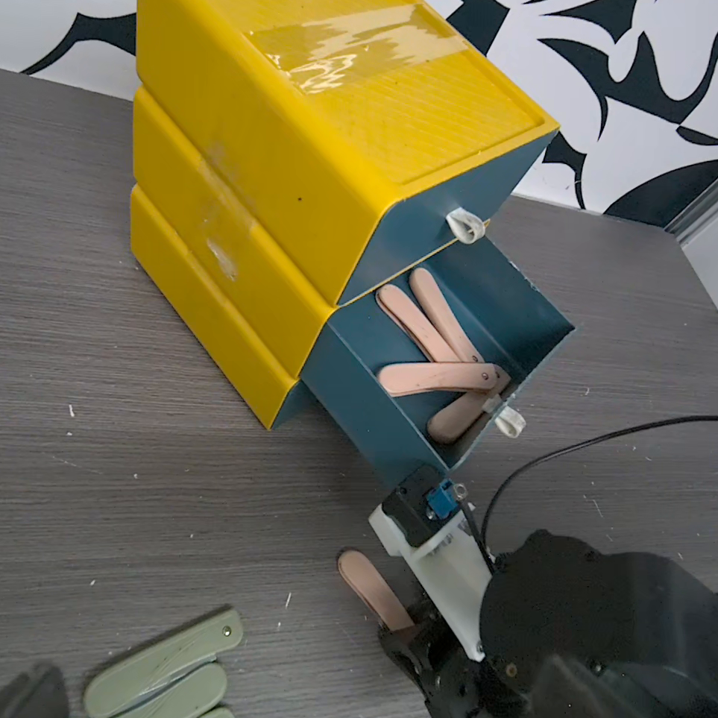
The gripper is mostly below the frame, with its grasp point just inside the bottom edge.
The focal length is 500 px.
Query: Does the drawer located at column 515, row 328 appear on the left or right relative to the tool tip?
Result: Right
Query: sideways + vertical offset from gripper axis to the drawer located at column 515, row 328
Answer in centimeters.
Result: Right 17.9cm, down 3.9cm
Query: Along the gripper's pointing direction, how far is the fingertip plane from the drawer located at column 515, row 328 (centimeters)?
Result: About 32.3cm
